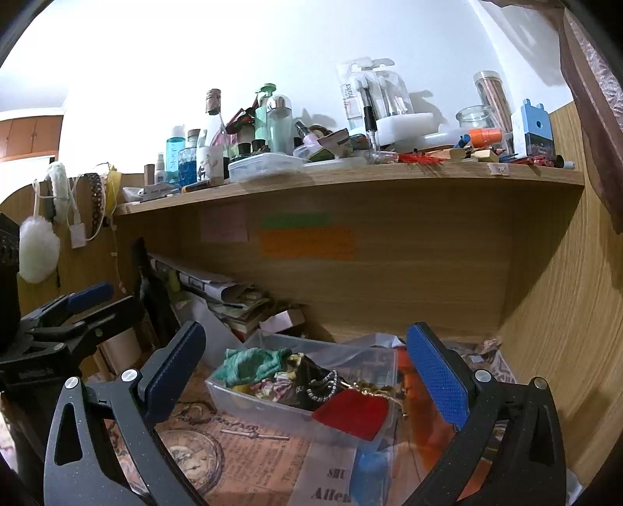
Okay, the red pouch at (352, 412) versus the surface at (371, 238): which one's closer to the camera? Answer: red pouch at (352, 412)
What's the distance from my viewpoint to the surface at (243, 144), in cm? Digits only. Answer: 34.9
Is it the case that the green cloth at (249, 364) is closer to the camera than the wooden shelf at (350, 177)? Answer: No.
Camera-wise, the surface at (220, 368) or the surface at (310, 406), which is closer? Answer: surface at (310, 406)
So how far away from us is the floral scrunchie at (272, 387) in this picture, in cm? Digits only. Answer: 29.0
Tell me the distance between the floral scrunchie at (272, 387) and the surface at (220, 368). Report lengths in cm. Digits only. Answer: 9.1
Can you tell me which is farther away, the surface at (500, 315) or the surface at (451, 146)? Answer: surface at (500, 315)
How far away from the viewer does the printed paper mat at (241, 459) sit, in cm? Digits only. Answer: 22.9
